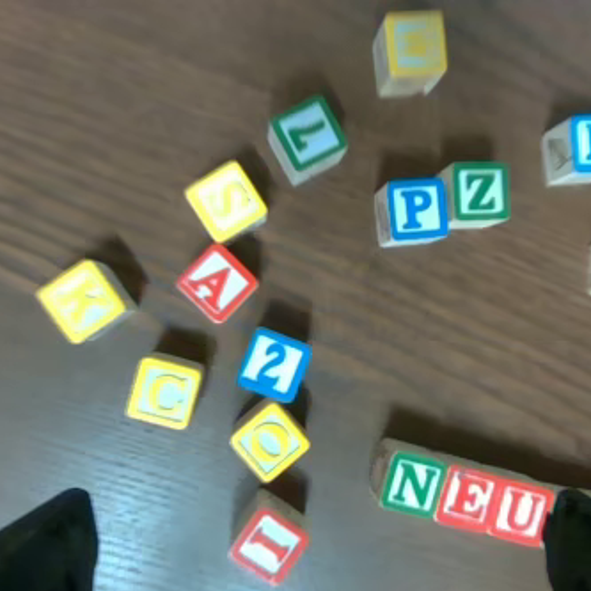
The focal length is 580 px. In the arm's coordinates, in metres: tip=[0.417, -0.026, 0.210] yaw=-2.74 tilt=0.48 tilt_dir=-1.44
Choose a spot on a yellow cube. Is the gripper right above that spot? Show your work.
Yellow cube: at (228, 203)
Spot straight below the gripper: (261, 389)
Offset right in the picture ~ -0.017 m
Offset up in the picture ~ 0.090 m
Picture right, in the arm's axes = (cos(yaw), sin(yaw)) = (cos(-2.74), sin(-2.74)) = (-0.920, -0.391)
Picture up, in the arm's axes = (-sin(yaw), cos(yaw)) = (0.391, -0.920)
Move = offset right * picture right + offset up * picture up = -0.017 * (-0.920, -0.391) + 0.090 * (0.391, -0.920) = (0.051, -0.076) m
New position = tip + move = (0.417, -0.026) + (0.051, -0.076) = (0.468, -0.102) m
Distance to move = sqrt(0.051**2 + (-0.076)**2) = 0.092 m
Lined up (within 0.02 m)? 0.092 >= 0.02, so no
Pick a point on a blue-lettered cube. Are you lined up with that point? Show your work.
Blue-lettered cube: at (412, 222)
Spot straight below the gripper: (261, 389)
Offset right in the picture ~ 0.075 m
Offset up in the picture ~ 0.083 m
Picture right, in the arm's axes = (cos(yaw), sin(yaw)) = (cos(-2.74), sin(-2.74)) = (-0.920, -0.391)
Picture up, in the arm's axes = (-sin(yaw), cos(yaw)) = (0.391, -0.920)
Move = offset right * picture right + offset up * picture up = 0.075 * (-0.920, -0.391) + 0.083 * (0.391, -0.920) = (-0.037, -0.106) m
New position = tip + move = (0.417, -0.026) + (-0.037, -0.106) = (0.380, -0.132) m
Distance to move = sqrt((-0.037)**2 + (-0.106)**2) = 0.112 m
Lined up (within 0.02 m)? 0.112 >= 0.02, so no
